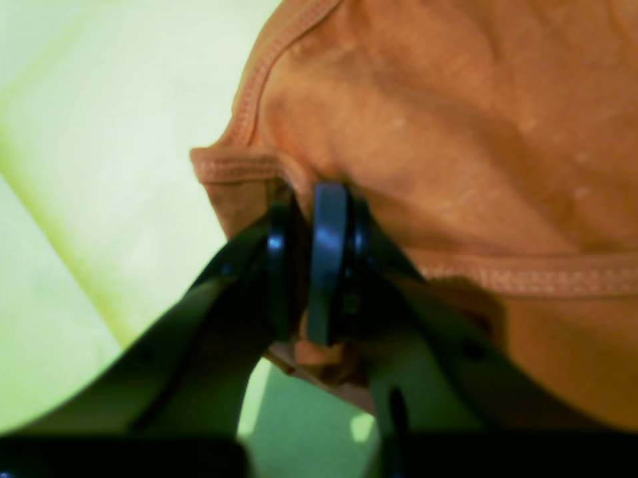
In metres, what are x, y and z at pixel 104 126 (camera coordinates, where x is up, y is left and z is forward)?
(0.050, 0.095, 0.157)

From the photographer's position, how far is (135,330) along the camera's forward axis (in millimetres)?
134

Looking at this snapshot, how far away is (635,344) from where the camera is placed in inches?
4.19

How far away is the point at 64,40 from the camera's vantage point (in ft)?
0.564

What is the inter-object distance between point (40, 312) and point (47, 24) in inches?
5.64

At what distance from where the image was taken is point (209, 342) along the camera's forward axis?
0.068 metres

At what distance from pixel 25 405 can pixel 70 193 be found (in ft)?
0.283

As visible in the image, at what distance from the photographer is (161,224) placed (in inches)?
5.60

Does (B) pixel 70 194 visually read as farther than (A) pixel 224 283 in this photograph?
Yes

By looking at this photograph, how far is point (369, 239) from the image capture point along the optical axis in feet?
0.313

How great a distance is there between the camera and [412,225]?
0.125 metres

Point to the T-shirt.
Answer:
(510, 133)

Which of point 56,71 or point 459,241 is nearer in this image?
point 459,241

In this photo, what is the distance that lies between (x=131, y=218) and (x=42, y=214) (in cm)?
4.3

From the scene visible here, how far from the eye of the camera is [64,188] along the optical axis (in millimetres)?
153

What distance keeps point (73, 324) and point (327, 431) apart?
106 mm

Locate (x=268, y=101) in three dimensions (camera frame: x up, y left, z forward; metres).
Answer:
(0.052, 0.019, 0.136)

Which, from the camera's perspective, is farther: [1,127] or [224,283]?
[1,127]
